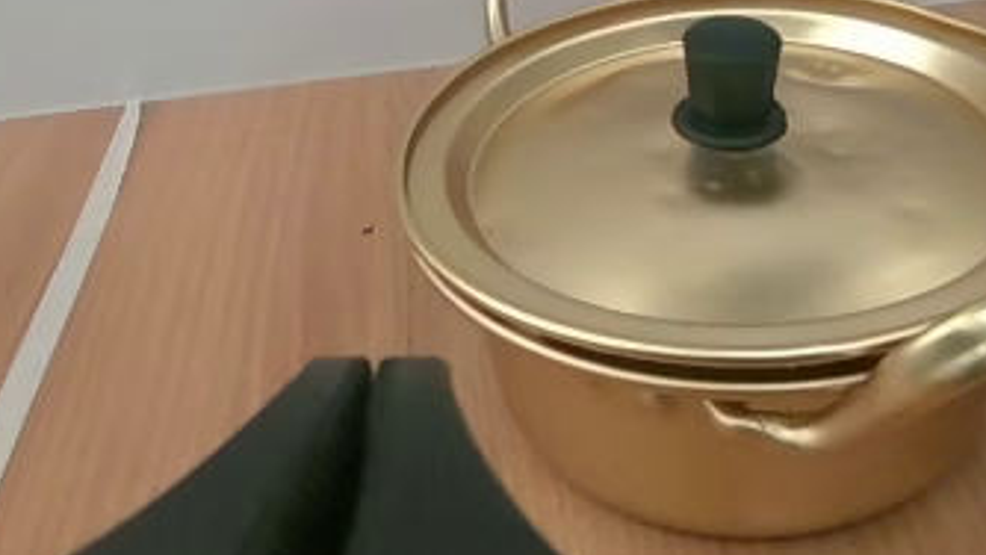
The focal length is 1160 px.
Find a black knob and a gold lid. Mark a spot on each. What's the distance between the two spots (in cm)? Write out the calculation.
Black knob: pixel (730, 110), depth ≈ 27.4 cm
Gold lid: pixel (940, 166), depth ≈ 27.0 cm
Gap in the image plane ≈ 5.0 cm
Depth gap = 27.4 - 27.0 = 0.4 cm
Distance = sqrt(gap in the image plane^2 + depth gap^2) = sqrt(5.0^2 + 0.4^2) = 5.0 cm
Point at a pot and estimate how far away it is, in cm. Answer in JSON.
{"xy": [757, 228], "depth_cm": 25.5}
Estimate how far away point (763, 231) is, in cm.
25.4
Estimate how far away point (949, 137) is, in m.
0.28
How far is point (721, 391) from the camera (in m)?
0.22
